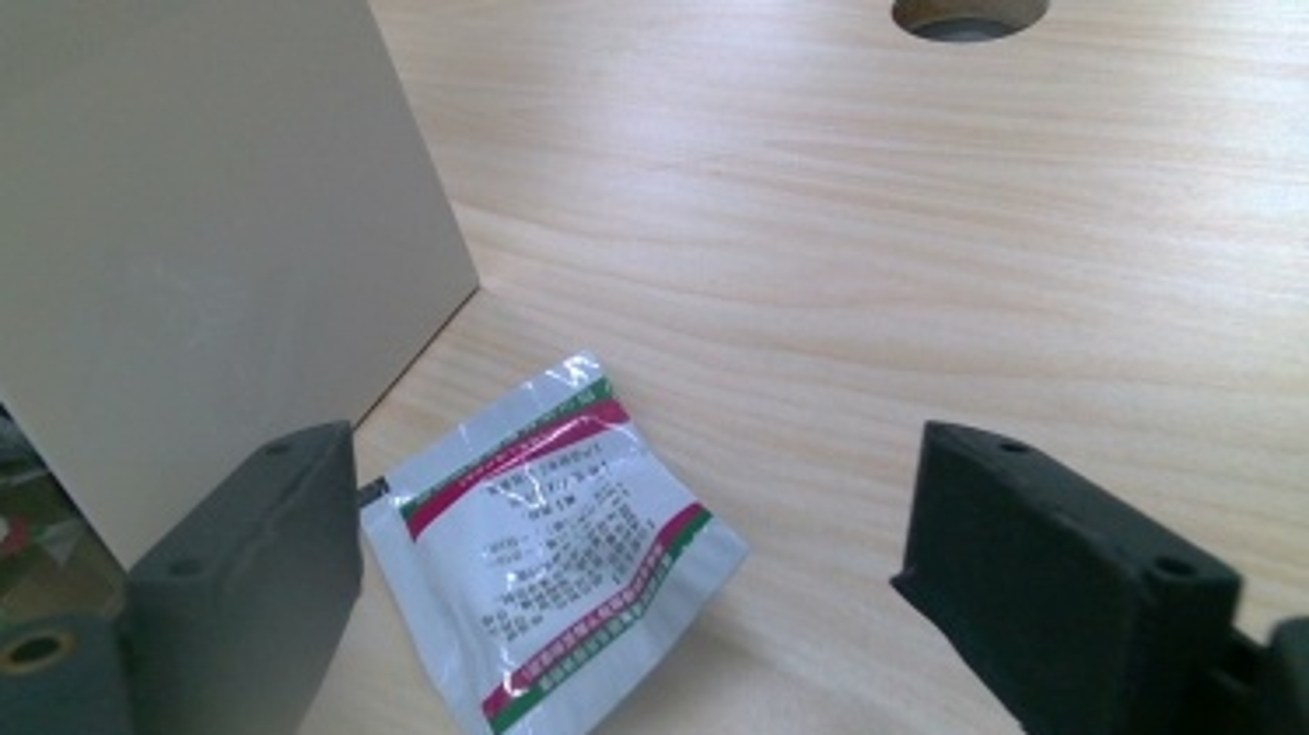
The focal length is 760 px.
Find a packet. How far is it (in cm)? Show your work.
Location: (558, 561)
Endpoints: (421, 660), (664, 464)
Apparent size = sqrt((664 - 421)^2 + (660 - 464)^2) = 312 px
Actual size ≈ 7.0 cm
Depth = focal length * actual size / apparent size = 760 * 7.0 / 312 = 17.1 cm
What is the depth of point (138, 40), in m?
0.130
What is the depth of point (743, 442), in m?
0.182
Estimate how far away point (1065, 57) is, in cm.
23.8
